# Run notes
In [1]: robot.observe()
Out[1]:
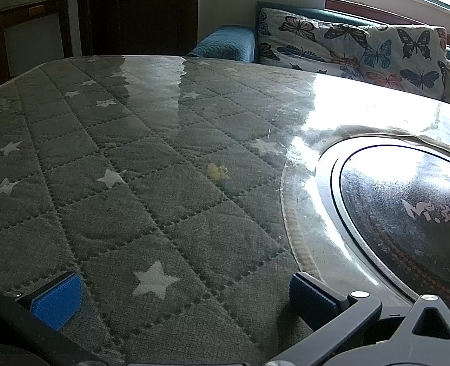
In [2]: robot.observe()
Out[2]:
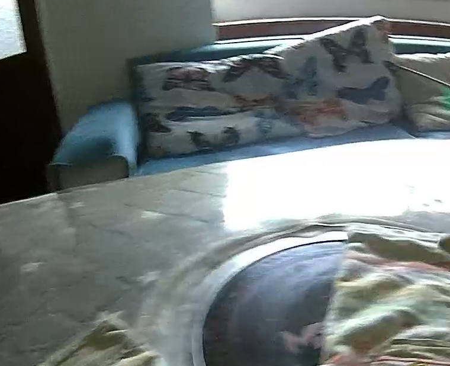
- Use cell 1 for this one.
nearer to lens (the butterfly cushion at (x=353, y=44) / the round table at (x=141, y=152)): the round table
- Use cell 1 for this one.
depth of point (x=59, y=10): 175.3 centimeters
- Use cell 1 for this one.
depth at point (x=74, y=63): 46.8 centimeters
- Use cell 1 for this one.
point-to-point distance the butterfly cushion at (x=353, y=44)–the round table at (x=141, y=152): 163.8 centimeters
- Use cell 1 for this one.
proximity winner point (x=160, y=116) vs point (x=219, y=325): point (x=219, y=325)
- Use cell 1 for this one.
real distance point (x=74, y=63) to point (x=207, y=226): 43.5 centimeters
